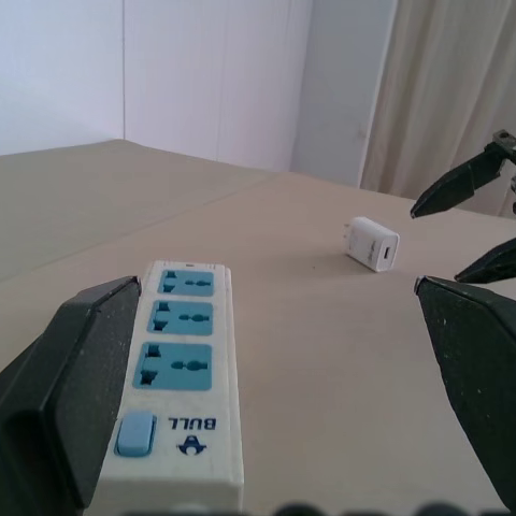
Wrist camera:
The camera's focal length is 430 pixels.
Tell me the distance from the camera to the charger.
Answer:
The distance between the lens and the charger is 38.4 cm.
The charger width?
Answer:
In reality, the charger is 5.0 cm wide.
